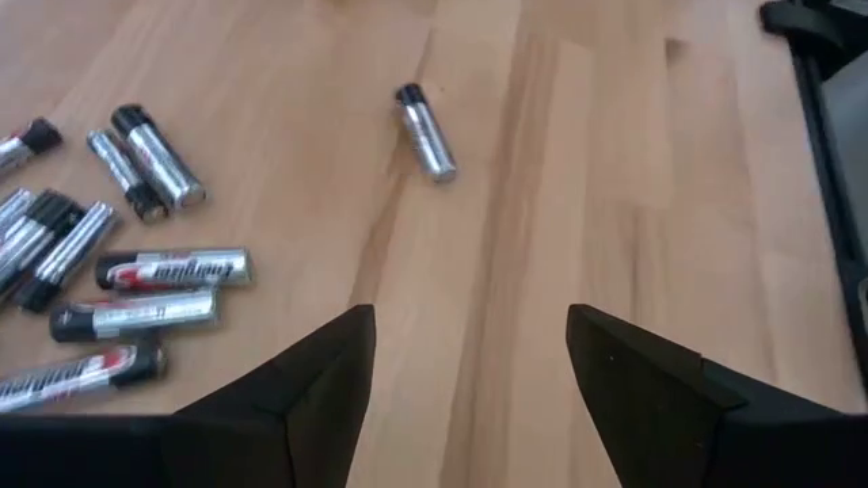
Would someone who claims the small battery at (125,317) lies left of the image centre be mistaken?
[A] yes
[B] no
B
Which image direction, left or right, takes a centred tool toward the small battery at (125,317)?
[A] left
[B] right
A
